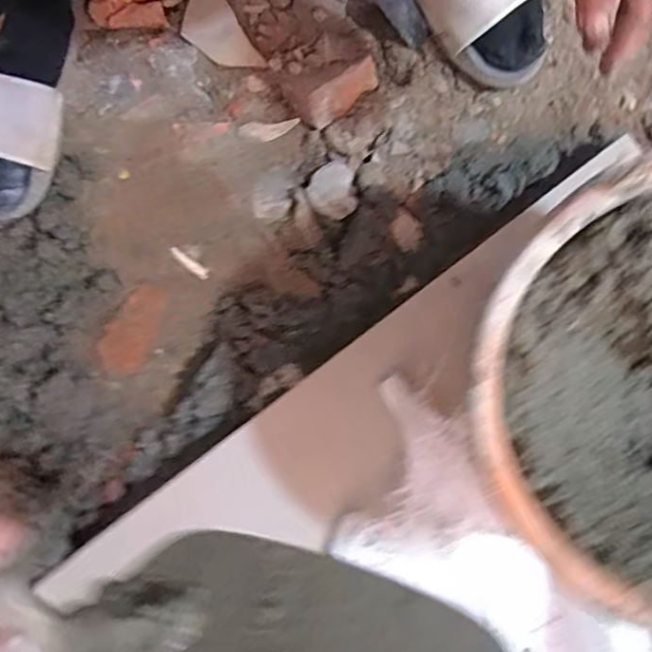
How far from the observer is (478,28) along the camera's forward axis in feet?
1.782

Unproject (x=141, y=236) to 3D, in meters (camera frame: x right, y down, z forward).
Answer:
(-0.176, -0.088, 0.561)

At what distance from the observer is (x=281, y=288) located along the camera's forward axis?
560 mm

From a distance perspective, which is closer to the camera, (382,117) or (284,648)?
(284,648)

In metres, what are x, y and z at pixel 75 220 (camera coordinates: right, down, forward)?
(-0.235, -0.101, 0.555)

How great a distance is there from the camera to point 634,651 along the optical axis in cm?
43.4

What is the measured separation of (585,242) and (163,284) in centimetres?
38.1

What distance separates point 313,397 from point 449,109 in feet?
1.041

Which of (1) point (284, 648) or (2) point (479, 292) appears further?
(2) point (479, 292)

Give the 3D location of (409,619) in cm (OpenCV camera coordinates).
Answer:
(3.1, 10.8, 23.3)

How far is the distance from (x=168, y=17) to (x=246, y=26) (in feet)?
0.282

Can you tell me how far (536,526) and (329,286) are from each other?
29.3cm

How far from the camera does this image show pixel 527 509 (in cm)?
32.6

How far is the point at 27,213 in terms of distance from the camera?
1.783 feet

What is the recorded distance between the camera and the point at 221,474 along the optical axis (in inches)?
19.18

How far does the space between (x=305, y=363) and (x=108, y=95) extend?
333 millimetres

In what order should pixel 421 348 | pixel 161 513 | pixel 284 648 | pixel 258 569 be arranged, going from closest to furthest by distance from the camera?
pixel 284 648, pixel 258 569, pixel 161 513, pixel 421 348

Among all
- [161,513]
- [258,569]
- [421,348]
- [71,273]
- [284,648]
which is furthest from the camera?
[71,273]

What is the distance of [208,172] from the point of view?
0.566 metres

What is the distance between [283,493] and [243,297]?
0.180m

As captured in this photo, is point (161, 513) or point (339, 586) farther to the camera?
point (161, 513)

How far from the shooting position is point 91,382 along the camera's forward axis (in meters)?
0.549

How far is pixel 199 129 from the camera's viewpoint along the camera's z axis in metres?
0.568
